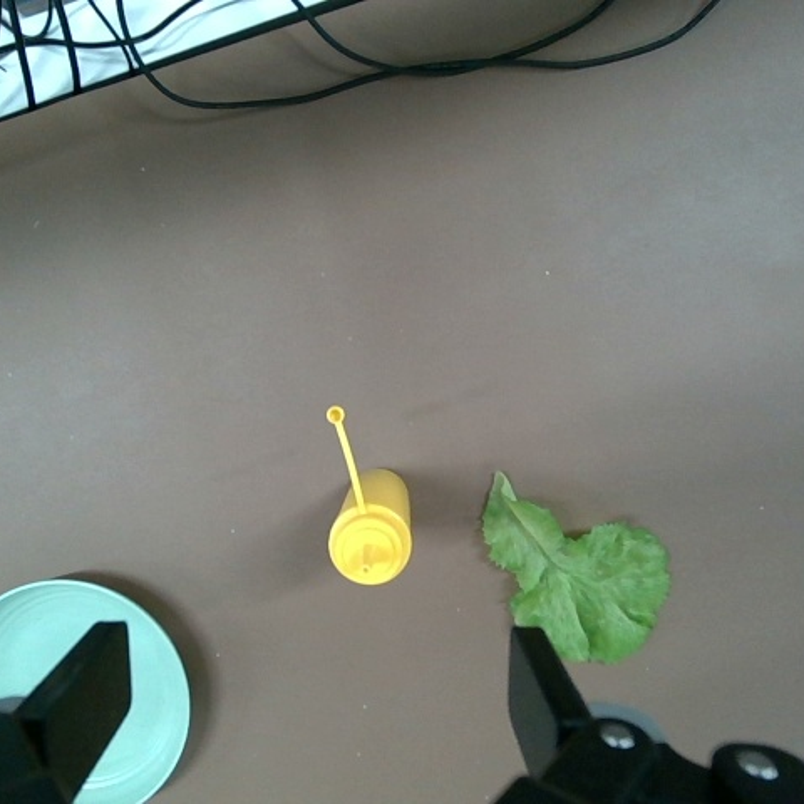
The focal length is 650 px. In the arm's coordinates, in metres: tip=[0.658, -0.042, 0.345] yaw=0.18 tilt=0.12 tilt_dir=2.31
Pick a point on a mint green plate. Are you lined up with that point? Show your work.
Mint green plate: at (153, 714)
Spot straight below the gripper: (370, 501)
Error right in the picture: about -0.186 m
Error up in the picture: about -0.194 m
Picture right, in the arm's axes = (cos(yaw), sin(yaw)) = (cos(0.18), sin(0.18)) = (0.984, 0.179)
Picture up, in the arm's axes = (-sin(yaw), cos(yaw)) = (-0.179, 0.984)
Move = error right * picture right + error up * picture up = -0.186 * (0.984, 0.179) + (-0.194) * (-0.179, 0.984) = (-0.148, -0.224) m
Goal = tip + move = (0.658, -0.042) + (-0.148, -0.224) = (0.510, -0.266) m
Length of the move = sqrt((-0.148)^2 + (-0.224)^2) = 0.268 m
Lined up (within 0.02 m)? 0.268 >= 0.02, so no
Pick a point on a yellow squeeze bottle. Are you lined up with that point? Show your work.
Yellow squeeze bottle: at (369, 533)
Spot straight below the gripper: (370, 501)
Error right in the picture: about 0.000 m
Error up in the picture: about -0.013 m
Picture right, in the arm's axes = (cos(yaw), sin(yaw)) = (cos(0.18), sin(0.18)) = (0.984, 0.179)
Picture up, in the arm's axes = (-sin(yaw), cos(yaw)) = (-0.179, 0.984)
Move = error right * picture right + error up * picture up = 0.000 * (0.984, 0.179) + (-0.013) * (-0.179, 0.984) = (0.002, -0.013) m
Goal = tip + move = (0.658, -0.042) + (0.002, -0.013) = (0.660, -0.055) m
Length of the move = sqrt(0.002^2 + (-0.013)^2) = 0.013 m
Lined up (within 0.02 m)? 0.013 < 0.02, so yes
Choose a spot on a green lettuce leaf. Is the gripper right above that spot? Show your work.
Green lettuce leaf: at (582, 580)
Spot straight below the gripper: (370, 501)
Error right in the picture: about 0.153 m
Error up in the picture: about -0.079 m
Picture right, in the arm's axes = (cos(yaw), sin(yaw)) = (cos(0.18), sin(0.18)) = (0.984, 0.179)
Picture up, in the arm's axes = (-sin(yaw), cos(yaw)) = (-0.179, 0.984)
Move = error right * picture right + error up * picture up = 0.153 * (0.984, 0.179) + (-0.079) * (-0.179, 0.984) = (0.165, -0.050) m
Goal = tip + move = (0.658, -0.042) + (0.165, -0.050) = (0.823, -0.092) m
Length of the move = sqrt(0.165^2 + (-0.050)^2) = 0.172 m
Lined up (within 0.02 m)? 0.172 >= 0.02, so no
